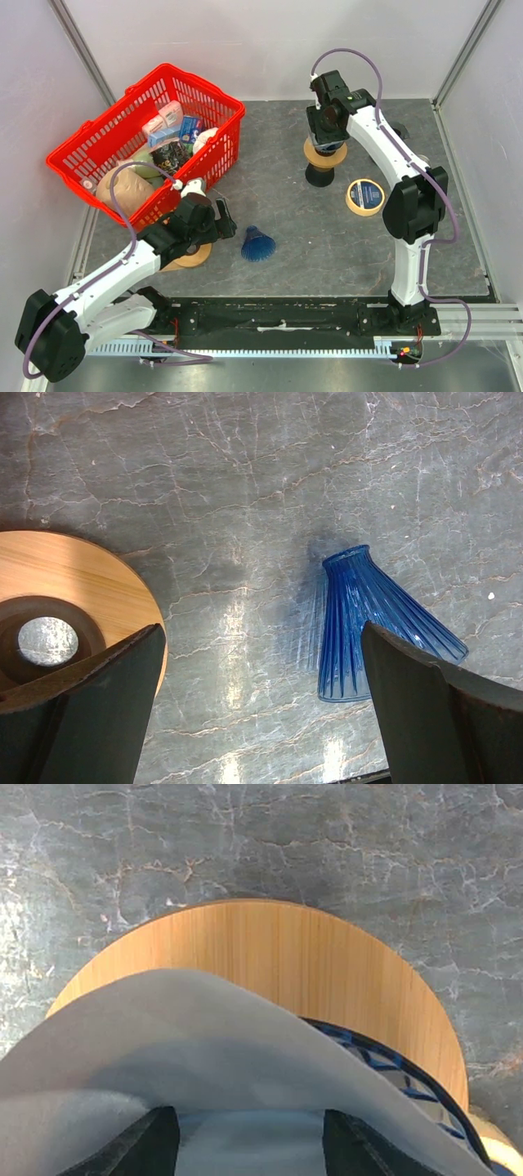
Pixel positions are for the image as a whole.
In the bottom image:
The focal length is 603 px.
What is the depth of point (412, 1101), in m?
0.127
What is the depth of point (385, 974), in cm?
14.8
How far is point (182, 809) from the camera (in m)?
0.267
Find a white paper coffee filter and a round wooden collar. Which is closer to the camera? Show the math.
White paper coffee filter: pixel (180, 1033), depth ≈ 12.3 cm
Round wooden collar: pixel (280, 942), depth ≈ 14.4 cm
Compare the depths: 12.3 < 14.4
Closer to the camera: white paper coffee filter
